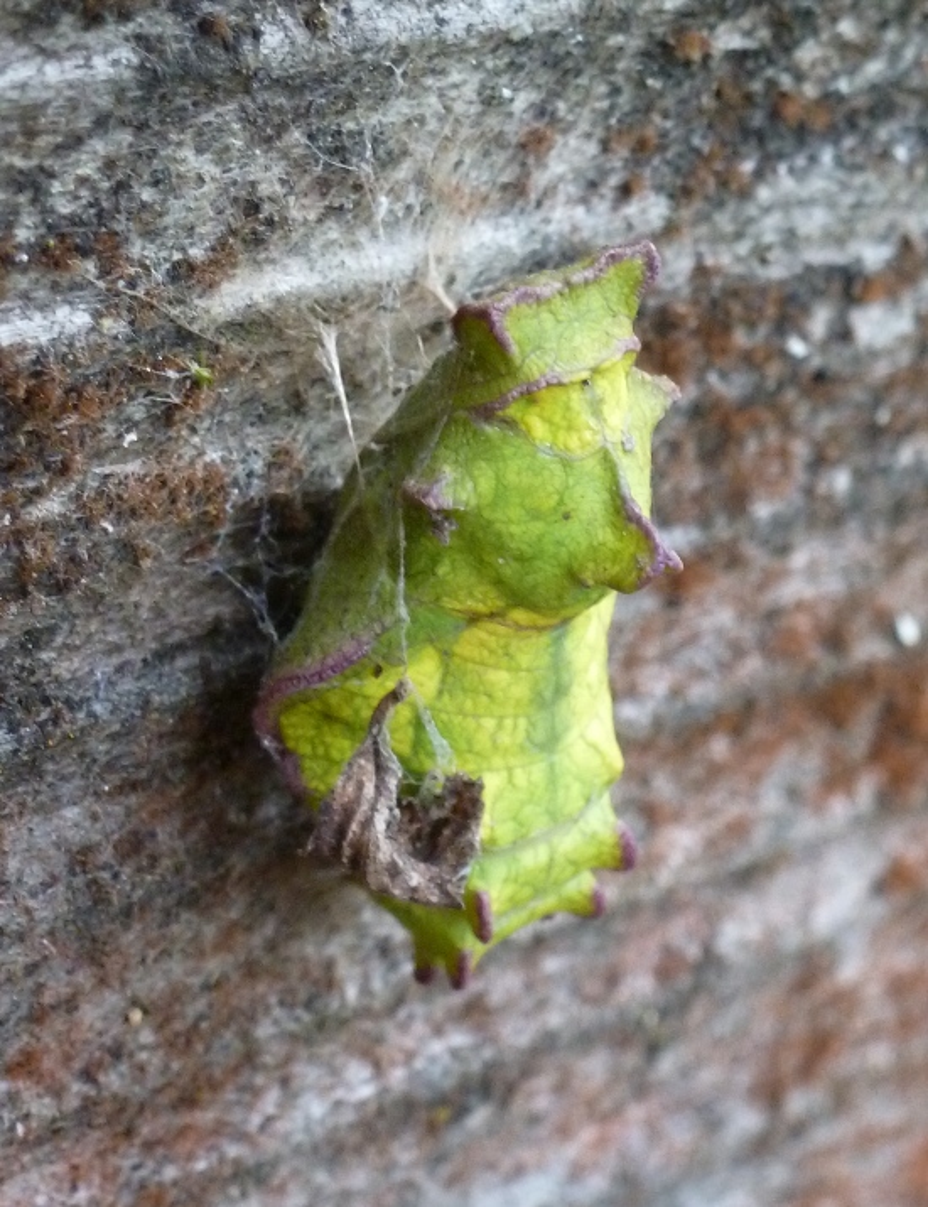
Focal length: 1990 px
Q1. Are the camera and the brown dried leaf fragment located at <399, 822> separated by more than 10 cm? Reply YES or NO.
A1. NO.

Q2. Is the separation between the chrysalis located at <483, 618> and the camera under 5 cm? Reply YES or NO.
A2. NO.

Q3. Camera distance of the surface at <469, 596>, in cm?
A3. About 7.3 cm.

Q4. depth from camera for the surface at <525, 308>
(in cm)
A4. About 6.9 cm.

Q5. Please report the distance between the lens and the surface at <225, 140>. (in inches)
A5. About 2.9 in.

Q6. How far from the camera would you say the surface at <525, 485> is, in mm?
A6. About 70 mm.

